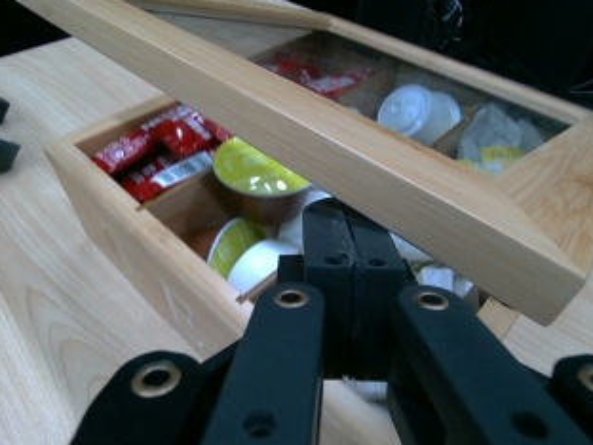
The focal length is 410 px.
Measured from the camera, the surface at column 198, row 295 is 16.1 cm away.
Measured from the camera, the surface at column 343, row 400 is 13.0 cm away.
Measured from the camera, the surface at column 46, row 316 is 23.4 cm away.
